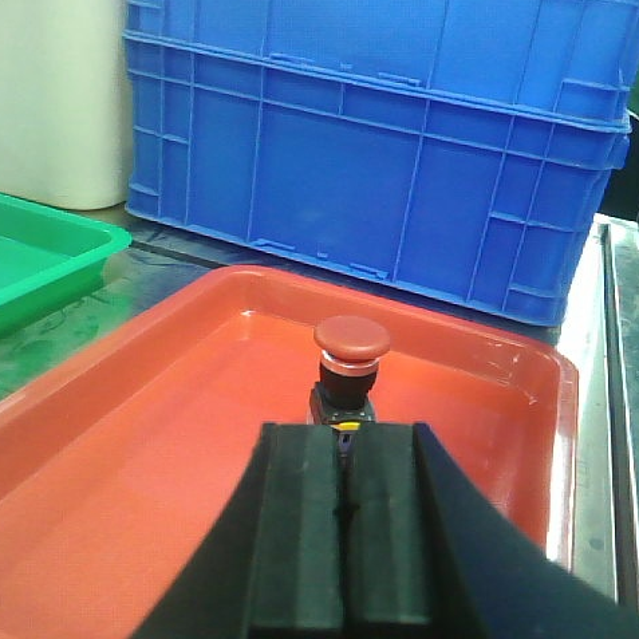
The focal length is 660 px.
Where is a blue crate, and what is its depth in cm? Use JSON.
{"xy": [461, 204], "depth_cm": 52.0}
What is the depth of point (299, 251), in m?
0.586
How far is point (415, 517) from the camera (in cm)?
9.2
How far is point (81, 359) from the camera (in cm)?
35.2
